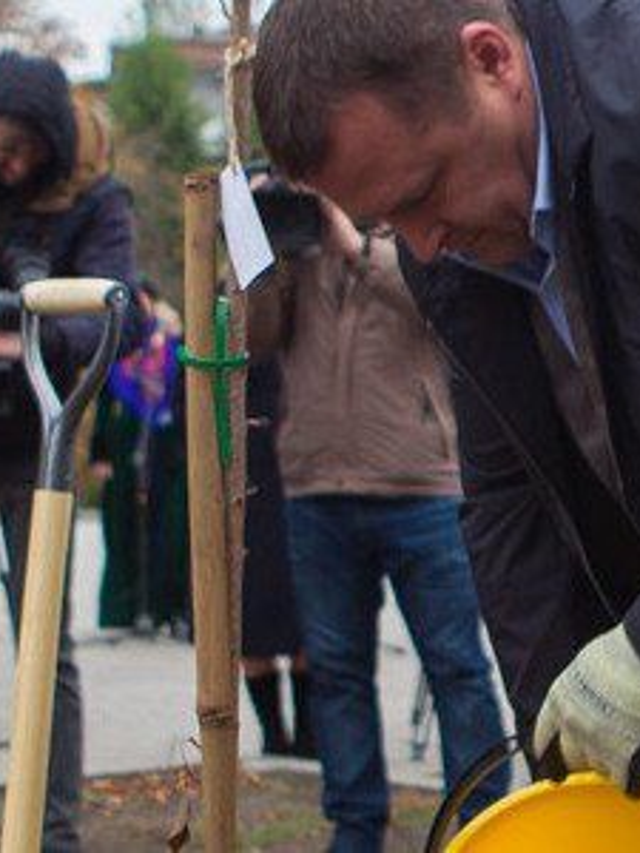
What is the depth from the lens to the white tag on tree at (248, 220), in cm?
324.8
